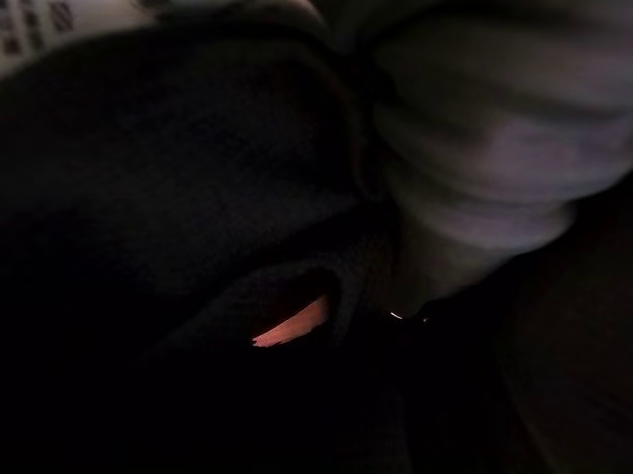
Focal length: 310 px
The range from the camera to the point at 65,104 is 6 cm.
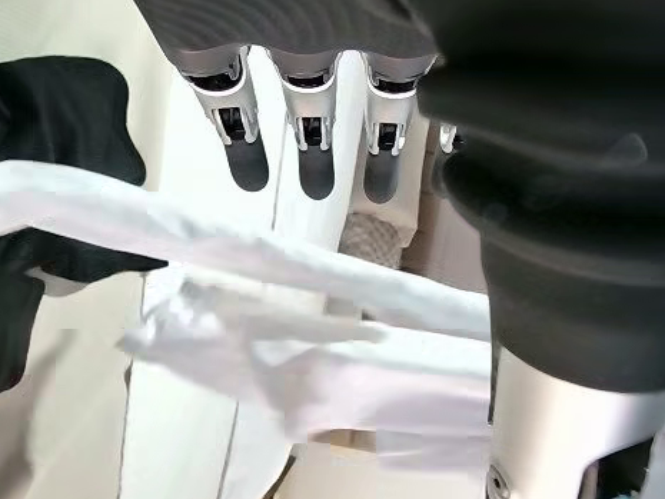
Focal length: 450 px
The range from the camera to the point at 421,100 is 7 cm.
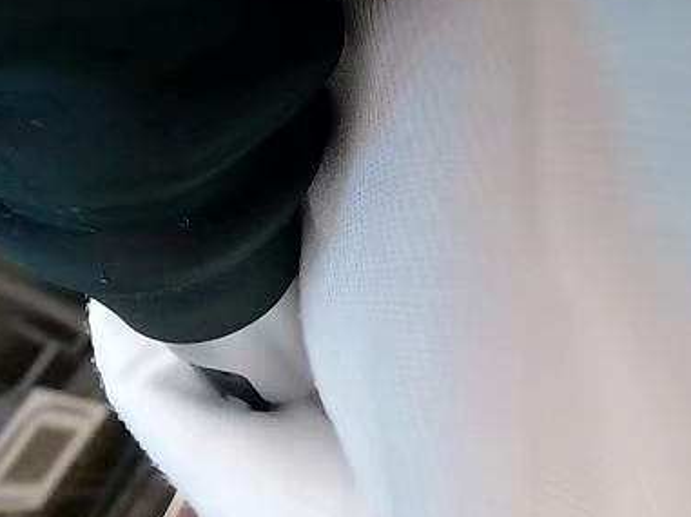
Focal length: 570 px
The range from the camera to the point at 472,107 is 7 cm.
